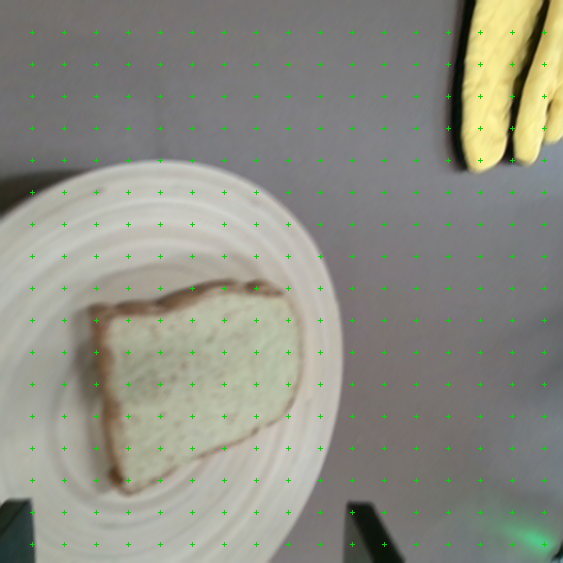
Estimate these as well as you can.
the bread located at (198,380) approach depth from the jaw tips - 17.6 cm.
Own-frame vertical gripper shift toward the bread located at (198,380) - Up.
